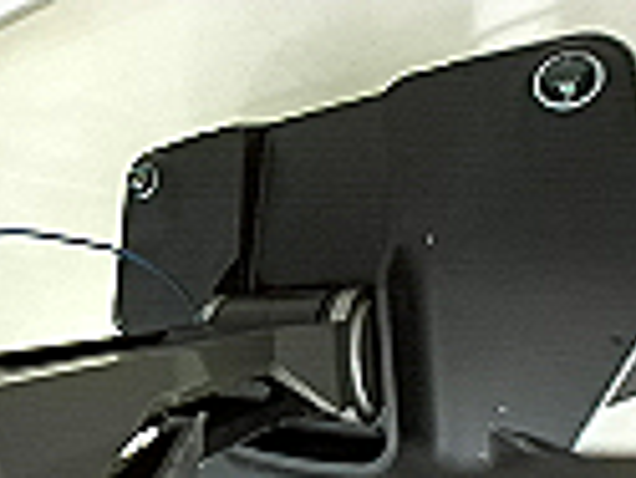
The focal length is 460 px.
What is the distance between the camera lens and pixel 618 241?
39.7 centimetres

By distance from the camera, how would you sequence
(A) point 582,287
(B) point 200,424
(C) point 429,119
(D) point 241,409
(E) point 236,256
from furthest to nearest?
(E) point 236,256 > (C) point 429,119 > (A) point 582,287 > (D) point 241,409 > (B) point 200,424

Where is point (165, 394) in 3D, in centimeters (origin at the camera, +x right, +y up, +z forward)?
(-8.0, -8.2, 23.5)

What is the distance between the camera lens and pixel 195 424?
161mm

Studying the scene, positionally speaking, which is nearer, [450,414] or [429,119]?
[450,414]

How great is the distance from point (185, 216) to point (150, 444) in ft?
1.552

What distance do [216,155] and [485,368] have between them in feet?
1.383

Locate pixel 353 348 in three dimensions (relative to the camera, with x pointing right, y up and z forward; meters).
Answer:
(0.029, -0.092, 0.389)

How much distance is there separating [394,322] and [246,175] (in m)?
0.279

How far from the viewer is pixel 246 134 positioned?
1.996ft

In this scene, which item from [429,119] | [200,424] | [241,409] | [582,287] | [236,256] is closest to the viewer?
[200,424]

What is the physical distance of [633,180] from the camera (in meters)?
0.399

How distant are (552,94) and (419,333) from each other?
248 millimetres

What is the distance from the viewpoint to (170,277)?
2.007ft

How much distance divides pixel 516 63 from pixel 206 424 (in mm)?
421

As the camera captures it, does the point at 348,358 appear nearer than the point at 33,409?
No

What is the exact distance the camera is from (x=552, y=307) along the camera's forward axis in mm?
407

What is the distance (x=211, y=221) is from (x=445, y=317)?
0.323 metres

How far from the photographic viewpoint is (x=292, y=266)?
1.852 feet

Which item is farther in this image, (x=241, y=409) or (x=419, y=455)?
(x=419, y=455)

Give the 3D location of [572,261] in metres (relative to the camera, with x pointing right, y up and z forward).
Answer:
(0.216, -0.020, 0.408)

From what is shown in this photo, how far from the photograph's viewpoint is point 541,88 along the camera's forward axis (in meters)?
0.433

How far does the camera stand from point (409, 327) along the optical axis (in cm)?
44.0
